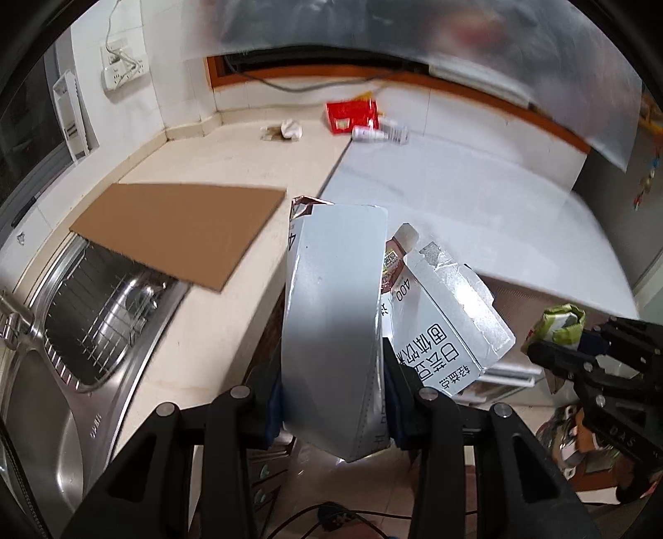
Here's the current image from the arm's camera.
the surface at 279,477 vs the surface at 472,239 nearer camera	the surface at 472,239
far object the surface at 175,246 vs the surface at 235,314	the surface at 175,246
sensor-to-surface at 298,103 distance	493 mm
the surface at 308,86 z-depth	449 mm
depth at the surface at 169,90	424 mm
